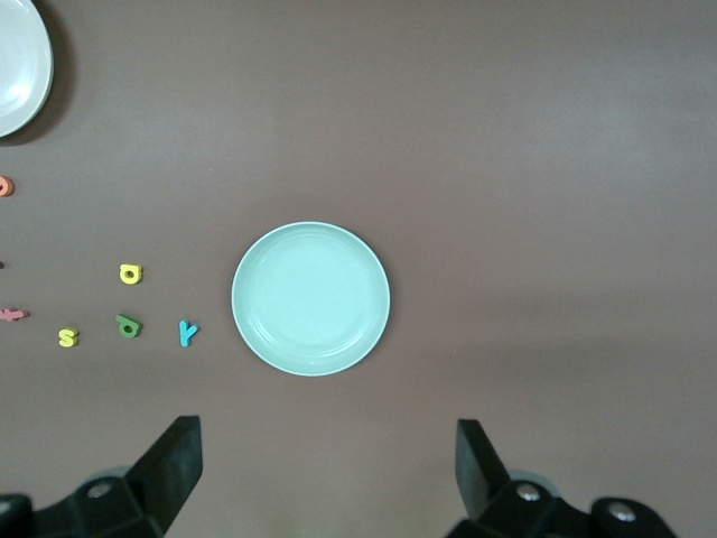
Operator: To get to the white plate at (26,50), does the blue plate at (309,290) need to travel up or down in the frame?
Robot: up
Operator: To reach the blue plate at (309,290), which way would the white plate at (26,50) need to slide across the image, right or left?
Robot: right
Operator: Given a maximum jaw aperture of 0.08 meters, is the blue plate at (309,290) too wide to be grasped between the jaws?
Robot: Yes
